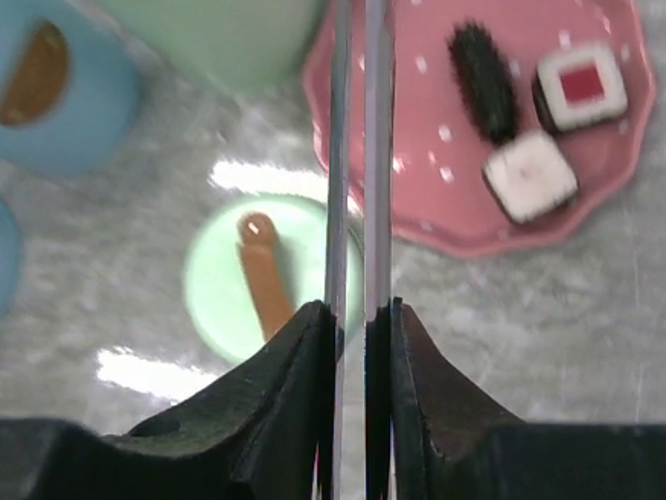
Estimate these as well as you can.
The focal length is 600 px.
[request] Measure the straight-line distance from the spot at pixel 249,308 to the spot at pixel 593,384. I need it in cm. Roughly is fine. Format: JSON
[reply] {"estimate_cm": 20}
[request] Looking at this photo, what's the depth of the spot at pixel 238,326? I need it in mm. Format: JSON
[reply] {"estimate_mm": 347}
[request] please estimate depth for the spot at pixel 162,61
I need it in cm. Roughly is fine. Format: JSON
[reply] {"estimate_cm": 40}
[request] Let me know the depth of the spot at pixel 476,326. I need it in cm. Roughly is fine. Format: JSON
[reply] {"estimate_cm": 35}
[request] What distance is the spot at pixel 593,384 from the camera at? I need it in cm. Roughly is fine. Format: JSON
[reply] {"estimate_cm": 33}
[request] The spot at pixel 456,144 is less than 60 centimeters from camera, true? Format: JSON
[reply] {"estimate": true}
